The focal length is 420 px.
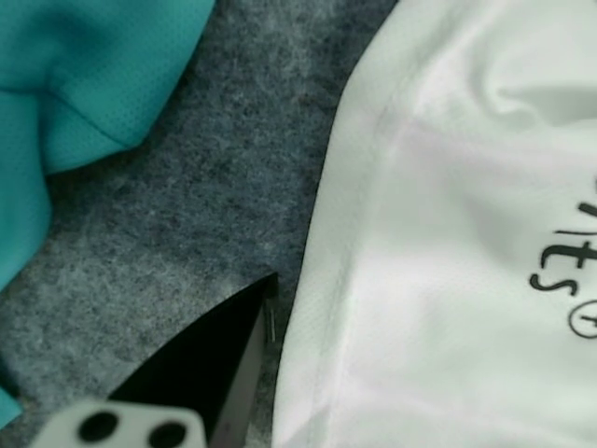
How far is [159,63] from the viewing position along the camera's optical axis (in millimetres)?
98

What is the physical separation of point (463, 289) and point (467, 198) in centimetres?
2.5

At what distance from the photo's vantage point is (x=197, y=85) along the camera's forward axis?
111 millimetres

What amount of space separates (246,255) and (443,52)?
0.074 meters

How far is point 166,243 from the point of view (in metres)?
0.125

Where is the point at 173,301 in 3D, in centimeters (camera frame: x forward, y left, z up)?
(13.0, 3.8, -2.3)

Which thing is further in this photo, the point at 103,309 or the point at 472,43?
the point at 103,309

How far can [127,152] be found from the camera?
11.7cm

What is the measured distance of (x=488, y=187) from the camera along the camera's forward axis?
0.108m

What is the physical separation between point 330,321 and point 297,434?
0.119 ft

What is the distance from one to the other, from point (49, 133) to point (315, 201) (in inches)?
2.71

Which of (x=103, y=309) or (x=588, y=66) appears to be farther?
(x=103, y=309)

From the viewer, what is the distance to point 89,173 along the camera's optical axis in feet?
0.391

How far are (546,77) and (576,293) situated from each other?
2.17 inches

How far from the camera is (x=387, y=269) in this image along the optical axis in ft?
0.379

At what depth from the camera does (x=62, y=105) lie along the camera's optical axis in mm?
102

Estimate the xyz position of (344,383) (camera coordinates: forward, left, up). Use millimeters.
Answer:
(122, -14, -46)

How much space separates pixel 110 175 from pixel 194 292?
4.2cm

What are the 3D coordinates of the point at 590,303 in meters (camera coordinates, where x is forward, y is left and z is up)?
(0.110, -0.076, -0.021)

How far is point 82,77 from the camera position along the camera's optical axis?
9.8 cm

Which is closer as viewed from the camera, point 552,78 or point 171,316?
point 552,78
